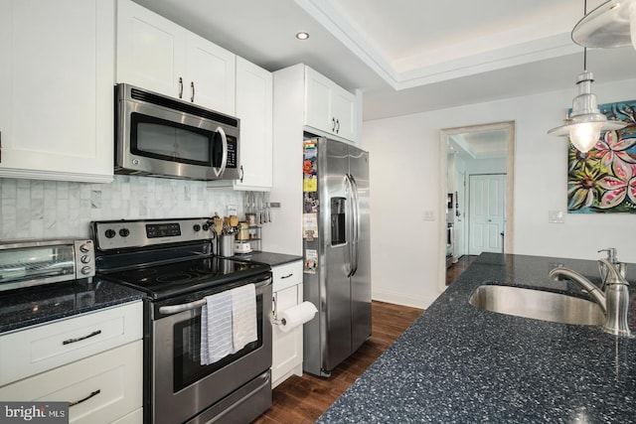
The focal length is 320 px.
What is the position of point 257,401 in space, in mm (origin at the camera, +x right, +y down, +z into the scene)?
(-354, 1117, 1876)

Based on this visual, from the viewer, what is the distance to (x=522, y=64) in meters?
2.56

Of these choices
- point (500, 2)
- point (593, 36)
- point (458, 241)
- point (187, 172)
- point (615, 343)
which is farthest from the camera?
point (458, 241)

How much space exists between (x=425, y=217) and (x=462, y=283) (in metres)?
2.42

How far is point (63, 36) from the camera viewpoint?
54.2 inches

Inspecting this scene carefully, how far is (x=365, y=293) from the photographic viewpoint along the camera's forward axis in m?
2.85

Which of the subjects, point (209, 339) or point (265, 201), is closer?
point (209, 339)

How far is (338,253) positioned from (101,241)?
152 centimetres

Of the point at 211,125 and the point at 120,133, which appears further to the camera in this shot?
the point at 211,125

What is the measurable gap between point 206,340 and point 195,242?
2.79 feet

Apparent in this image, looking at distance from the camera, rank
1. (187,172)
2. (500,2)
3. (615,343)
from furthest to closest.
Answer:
(500,2), (187,172), (615,343)

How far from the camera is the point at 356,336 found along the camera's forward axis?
8.84 feet

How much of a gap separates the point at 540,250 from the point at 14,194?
13.5ft

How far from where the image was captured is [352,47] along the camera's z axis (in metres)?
2.32

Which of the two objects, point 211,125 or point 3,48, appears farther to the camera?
point 211,125

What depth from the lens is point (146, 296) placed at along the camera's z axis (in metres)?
1.38

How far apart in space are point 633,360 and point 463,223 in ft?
14.7

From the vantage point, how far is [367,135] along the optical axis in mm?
4336

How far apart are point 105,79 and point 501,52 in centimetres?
284

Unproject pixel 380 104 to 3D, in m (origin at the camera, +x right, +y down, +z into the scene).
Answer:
(0.70, -1.22, 3.61)

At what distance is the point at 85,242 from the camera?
1.54 meters

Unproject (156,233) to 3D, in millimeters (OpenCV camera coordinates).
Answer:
(-1006, 136, 1985)

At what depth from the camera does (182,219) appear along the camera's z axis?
84.6 inches
